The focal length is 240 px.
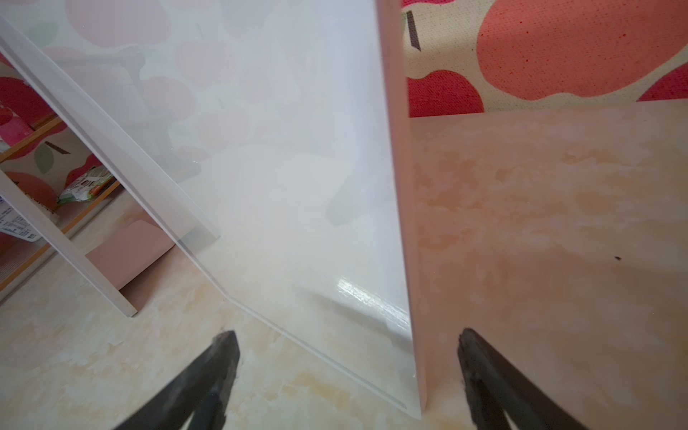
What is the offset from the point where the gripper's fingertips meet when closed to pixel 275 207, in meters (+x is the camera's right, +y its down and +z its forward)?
(-0.032, -0.051, 0.011)

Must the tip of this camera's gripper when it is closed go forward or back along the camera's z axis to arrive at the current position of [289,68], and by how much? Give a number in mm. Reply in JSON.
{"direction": "back", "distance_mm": 33}

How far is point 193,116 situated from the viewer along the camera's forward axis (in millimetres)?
101

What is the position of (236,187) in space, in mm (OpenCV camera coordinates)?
(-52, -9, 115)

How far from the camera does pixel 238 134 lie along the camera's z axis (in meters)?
0.092

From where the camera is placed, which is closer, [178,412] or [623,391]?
[178,412]

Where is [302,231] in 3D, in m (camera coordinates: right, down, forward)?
(-0.019, 0.010, 0.106)

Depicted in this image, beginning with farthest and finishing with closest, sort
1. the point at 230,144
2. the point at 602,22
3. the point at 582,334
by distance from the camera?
the point at 602,22, the point at 582,334, the point at 230,144

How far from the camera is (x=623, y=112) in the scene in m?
0.256

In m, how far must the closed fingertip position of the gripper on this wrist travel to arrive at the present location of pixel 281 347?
0.165

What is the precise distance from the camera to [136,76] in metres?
0.105

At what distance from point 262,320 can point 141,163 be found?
0.169 m

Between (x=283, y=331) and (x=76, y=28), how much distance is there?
0.231 meters

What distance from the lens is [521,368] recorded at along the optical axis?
0.166m

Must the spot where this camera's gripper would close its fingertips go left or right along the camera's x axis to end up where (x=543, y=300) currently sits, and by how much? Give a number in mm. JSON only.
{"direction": "right", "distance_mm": 151}

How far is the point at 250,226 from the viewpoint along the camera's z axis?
0.132 metres

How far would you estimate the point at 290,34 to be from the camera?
0.056 m

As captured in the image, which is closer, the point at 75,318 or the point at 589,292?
the point at 589,292

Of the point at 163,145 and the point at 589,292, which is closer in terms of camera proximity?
the point at 163,145

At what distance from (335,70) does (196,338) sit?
1.031 feet

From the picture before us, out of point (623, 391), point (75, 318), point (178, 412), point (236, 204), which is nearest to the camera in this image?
point (178, 412)

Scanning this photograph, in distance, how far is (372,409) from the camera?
17.9 centimetres

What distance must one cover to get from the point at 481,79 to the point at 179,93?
355mm

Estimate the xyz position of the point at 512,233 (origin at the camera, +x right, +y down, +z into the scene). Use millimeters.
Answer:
(153, 22, 221)

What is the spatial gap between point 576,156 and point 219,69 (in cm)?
32.2

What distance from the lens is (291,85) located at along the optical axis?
6.5cm

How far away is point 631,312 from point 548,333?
5.4cm
